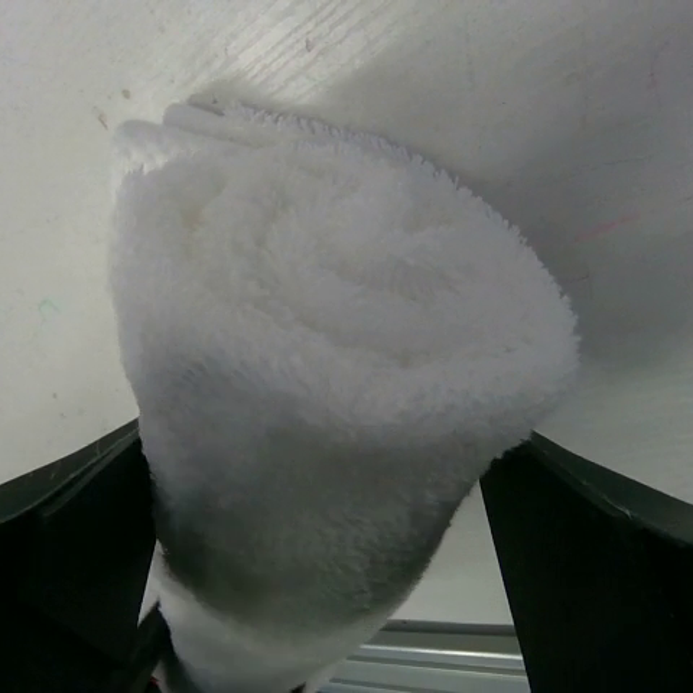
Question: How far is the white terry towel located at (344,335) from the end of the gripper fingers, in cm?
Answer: approx. 4.4 cm

